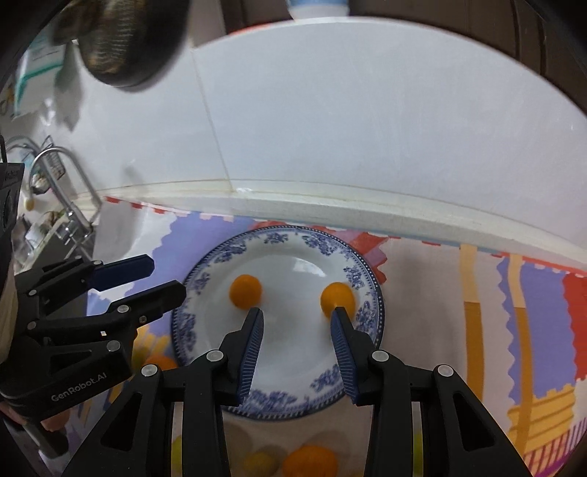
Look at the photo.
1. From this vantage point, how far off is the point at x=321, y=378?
About 168 millimeters
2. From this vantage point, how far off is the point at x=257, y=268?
About 257 millimeters
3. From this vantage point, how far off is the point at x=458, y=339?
About 174 millimeters
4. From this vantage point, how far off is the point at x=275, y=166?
About 254 millimeters
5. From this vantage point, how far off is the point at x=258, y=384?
About 172 millimeters
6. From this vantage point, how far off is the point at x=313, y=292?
About 229 millimeters
